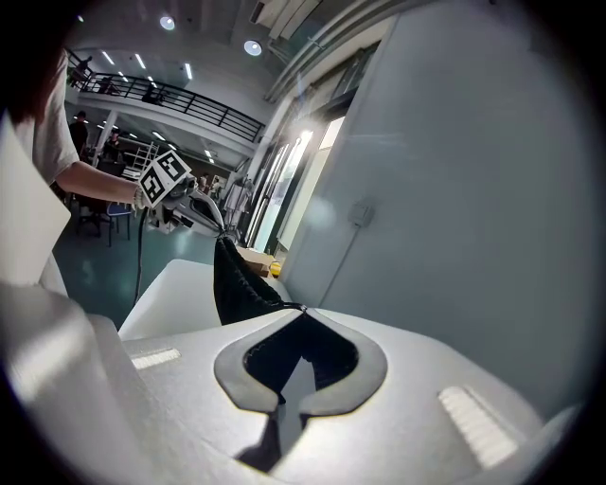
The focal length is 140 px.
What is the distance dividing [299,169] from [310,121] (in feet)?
3.257

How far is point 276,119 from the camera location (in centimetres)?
361.8

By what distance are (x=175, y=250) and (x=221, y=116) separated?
4.925 metres

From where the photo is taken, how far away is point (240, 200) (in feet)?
10.128

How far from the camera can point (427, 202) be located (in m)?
0.358

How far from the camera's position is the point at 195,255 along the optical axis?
2.093 m

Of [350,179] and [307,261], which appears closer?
[350,179]

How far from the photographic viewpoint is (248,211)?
3.351m

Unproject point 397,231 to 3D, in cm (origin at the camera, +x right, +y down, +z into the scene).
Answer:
(31.4, -2.2, 42.6)

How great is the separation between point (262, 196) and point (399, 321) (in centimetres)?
290.6

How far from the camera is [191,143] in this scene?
14.455ft

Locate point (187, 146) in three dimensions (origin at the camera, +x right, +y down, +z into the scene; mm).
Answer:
(-5028, -4002, 4550)

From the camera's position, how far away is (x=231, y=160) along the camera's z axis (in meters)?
5.173

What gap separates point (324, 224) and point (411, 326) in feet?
1.807

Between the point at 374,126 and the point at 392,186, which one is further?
the point at 374,126

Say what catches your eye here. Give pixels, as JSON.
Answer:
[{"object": "bag", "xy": [234, 280]}]

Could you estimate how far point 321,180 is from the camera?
798 mm

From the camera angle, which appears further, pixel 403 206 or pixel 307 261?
pixel 307 261
